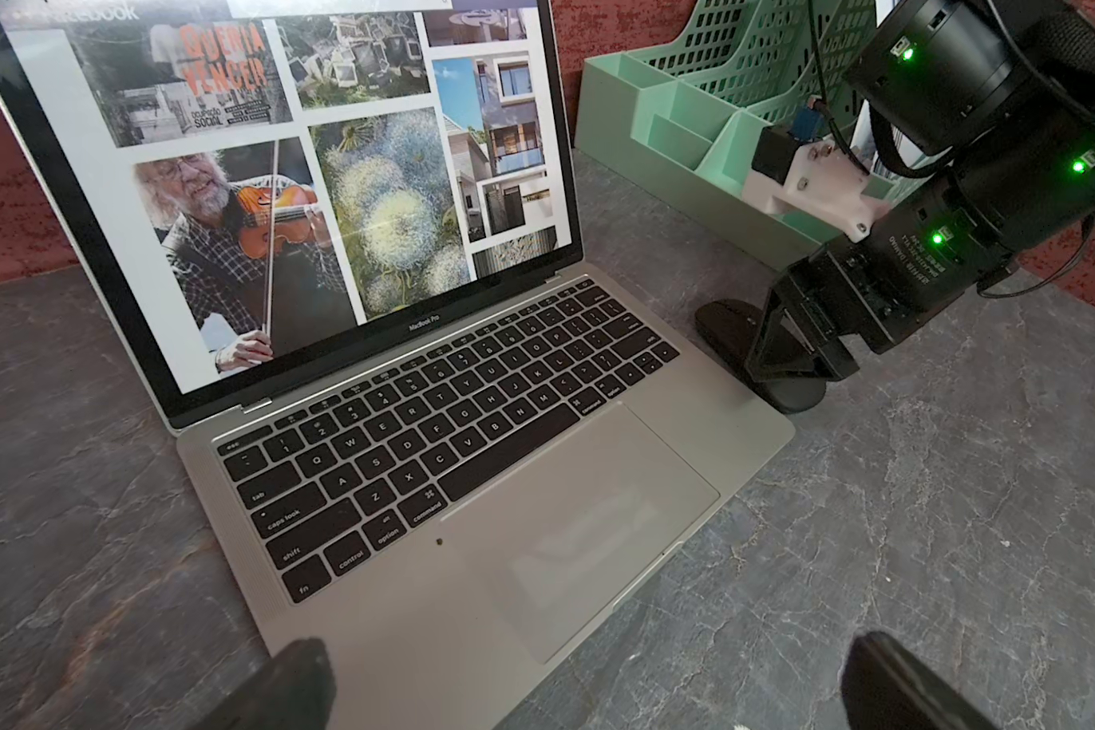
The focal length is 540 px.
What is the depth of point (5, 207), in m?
0.361
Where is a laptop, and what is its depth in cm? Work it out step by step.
Pixel: (463, 442)
Edge pixels: (149, 393), (573, 185)
Size in the image = √((573 - 149)² + (393 - 185)²) = 472 px
Physical size ≈ 30.1 cm
Depth = focal length × physical size / size in the image = 540 × 30.1 / 472 = 34.4 cm
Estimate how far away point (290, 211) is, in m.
0.302
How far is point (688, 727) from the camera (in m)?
0.238
